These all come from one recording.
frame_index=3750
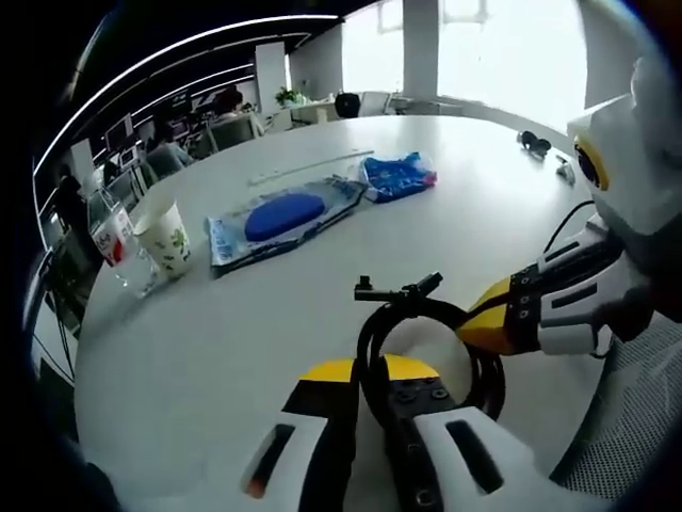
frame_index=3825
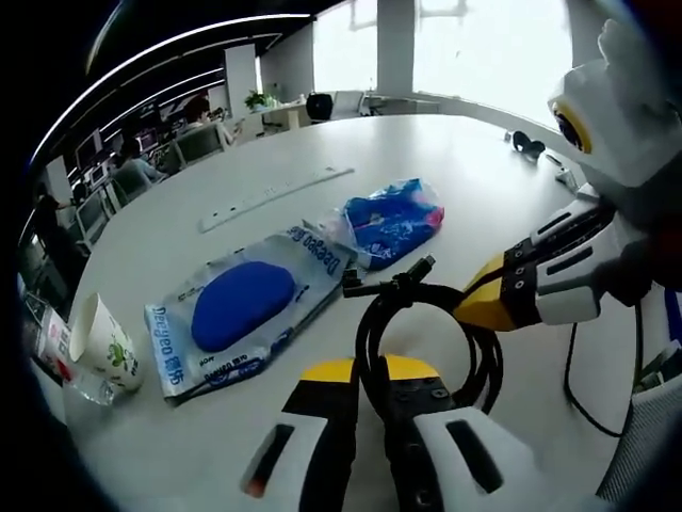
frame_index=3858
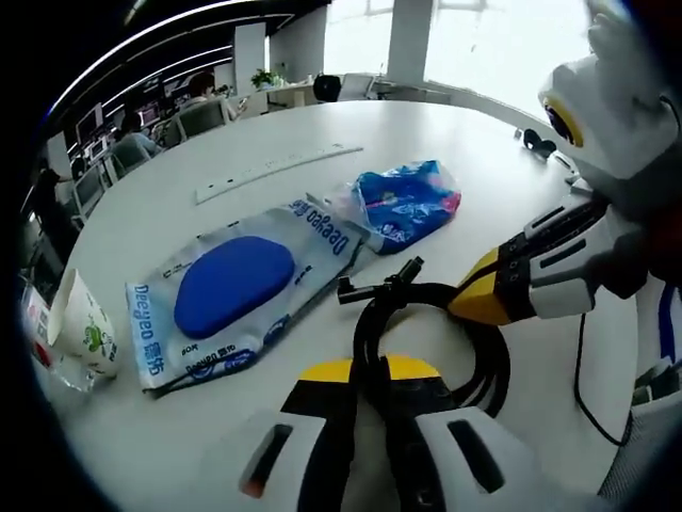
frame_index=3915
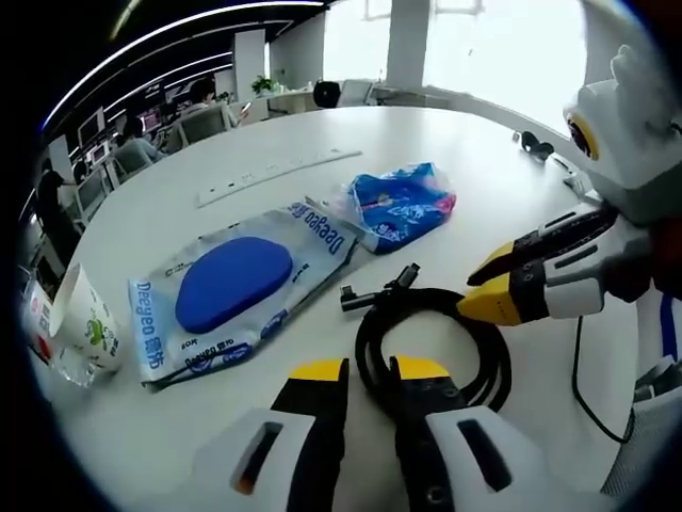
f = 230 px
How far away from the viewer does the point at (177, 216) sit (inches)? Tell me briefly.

9.5 inches, roughly.

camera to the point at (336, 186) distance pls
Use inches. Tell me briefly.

11.2 inches or so.

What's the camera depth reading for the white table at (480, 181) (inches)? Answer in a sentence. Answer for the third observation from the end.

I'd estimate 15.2 inches.

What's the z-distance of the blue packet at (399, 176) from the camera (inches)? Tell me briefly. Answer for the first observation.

About 13.3 inches from the camera.

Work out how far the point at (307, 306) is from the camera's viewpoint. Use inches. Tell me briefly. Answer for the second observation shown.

Close to 6.9 inches.

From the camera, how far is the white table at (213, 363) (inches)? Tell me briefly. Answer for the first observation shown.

Approximately 5.6 inches.

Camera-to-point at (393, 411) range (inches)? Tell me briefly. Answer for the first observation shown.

About 2.5 inches from the camera.

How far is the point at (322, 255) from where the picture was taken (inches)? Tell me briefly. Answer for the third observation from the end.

Estimated at 8.2 inches.

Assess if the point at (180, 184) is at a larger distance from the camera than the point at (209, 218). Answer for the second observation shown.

yep

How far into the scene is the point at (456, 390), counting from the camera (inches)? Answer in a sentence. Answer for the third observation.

I'd say 4.7 inches.

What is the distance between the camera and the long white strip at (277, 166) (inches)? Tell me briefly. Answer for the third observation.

Roughly 12.2 inches from the viewpoint.

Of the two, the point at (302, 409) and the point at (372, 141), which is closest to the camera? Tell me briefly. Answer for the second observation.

The point at (302, 409), it seems.

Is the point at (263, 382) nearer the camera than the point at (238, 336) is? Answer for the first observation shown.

yep

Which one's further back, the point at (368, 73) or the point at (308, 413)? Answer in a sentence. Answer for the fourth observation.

The point at (368, 73) sits farther back.

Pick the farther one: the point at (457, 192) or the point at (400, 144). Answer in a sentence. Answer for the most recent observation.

The point at (400, 144) is the more distant one.

